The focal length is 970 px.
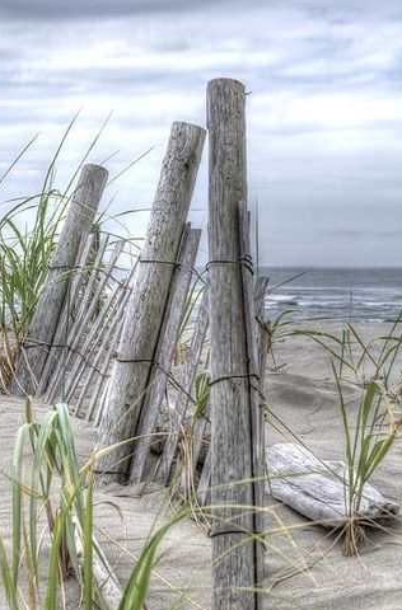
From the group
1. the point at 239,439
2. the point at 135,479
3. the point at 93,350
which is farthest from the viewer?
the point at 93,350

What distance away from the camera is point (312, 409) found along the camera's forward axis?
5.37 meters

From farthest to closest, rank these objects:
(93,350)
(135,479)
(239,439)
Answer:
(93,350) → (135,479) → (239,439)

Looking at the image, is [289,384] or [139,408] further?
[289,384]

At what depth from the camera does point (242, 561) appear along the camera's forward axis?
8.89 feet

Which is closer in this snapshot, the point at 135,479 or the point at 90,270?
the point at 135,479

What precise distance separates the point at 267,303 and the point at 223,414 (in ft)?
52.3

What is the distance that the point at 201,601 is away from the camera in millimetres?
2810

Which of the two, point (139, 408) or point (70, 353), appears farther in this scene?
point (70, 353)

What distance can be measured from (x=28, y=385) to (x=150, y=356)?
164 cm

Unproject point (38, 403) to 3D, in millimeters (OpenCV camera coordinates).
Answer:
(-839, 510, 5010)

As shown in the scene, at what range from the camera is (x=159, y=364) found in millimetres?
3927

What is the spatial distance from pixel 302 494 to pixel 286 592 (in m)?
0.60

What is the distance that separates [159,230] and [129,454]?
93 cm

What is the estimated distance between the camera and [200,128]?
4.04 metres

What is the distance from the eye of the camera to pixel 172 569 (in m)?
3.04

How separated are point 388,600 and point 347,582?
0.58 ft

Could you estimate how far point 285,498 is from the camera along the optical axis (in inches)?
140

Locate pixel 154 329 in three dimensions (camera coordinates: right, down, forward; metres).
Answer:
(-0.19, 0.10, 3.98)

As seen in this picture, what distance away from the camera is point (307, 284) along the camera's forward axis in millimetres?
36763

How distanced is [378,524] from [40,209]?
3.18 metres

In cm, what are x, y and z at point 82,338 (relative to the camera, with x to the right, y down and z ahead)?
(-63, 18, 510)

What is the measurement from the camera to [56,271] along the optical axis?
5558 mm
